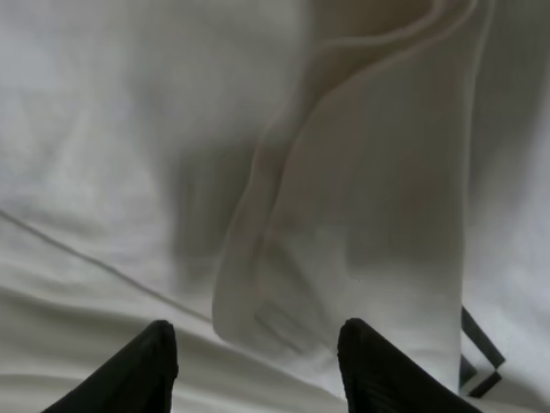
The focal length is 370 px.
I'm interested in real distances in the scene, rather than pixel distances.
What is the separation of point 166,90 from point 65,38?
25 millimetres

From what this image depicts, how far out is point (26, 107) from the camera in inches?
3.34

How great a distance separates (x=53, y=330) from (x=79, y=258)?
2.3cm

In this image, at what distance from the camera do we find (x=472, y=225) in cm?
13.0

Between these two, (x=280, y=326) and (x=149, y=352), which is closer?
(x=149, y=352)

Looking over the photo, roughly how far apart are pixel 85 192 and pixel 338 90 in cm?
7.3

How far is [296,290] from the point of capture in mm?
114

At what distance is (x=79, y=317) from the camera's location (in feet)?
0.346

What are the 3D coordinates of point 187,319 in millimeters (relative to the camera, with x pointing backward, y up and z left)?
(-113, -35, 27)

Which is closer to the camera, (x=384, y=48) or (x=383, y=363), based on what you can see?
(x=383, y=363)

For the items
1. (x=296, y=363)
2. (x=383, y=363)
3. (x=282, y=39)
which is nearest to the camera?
(x=383, y=363)

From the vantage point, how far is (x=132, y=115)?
0.092 meters

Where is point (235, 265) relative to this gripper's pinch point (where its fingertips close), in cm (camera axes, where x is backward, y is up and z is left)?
(-1.6, 1.6, 0.7)

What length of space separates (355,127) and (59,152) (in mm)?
79

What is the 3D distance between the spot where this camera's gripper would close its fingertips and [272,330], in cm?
2.1

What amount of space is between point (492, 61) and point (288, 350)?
10.7 cm

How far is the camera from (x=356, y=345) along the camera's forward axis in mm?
83

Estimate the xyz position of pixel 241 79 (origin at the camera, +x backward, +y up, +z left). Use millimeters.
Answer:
(-96, 33, 9)

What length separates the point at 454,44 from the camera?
0.341 feet

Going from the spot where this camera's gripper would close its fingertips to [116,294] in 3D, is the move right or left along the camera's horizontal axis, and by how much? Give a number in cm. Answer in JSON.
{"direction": "left", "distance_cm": 4.1}

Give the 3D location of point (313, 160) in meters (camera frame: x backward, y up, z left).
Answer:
(-0.106, 0.013, -0.011)

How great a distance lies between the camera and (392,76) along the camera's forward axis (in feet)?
0.339

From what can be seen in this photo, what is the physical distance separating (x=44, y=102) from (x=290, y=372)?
10.7 centimetres

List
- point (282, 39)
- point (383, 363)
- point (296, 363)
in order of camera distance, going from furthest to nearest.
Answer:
point (296, 363) → point (282, 39) → point (383, 363)

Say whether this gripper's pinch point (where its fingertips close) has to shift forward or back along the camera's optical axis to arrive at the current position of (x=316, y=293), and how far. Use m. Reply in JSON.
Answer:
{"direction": "forward", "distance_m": 0.020}

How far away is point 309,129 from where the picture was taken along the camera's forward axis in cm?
10.4

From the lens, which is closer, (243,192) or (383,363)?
(383,363)
